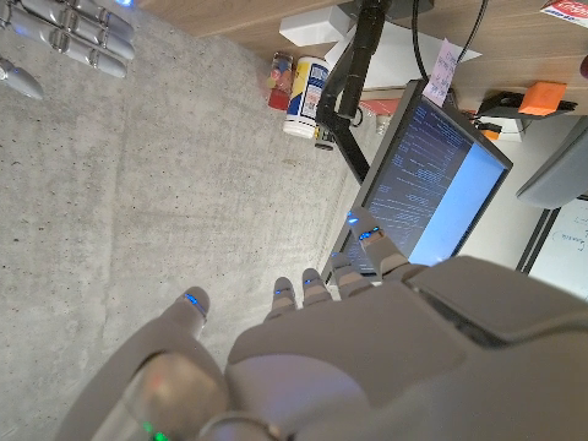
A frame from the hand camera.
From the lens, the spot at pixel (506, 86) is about 81 cm away.
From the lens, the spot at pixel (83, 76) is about 62 cm away.
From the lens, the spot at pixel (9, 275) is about 60 cm away.
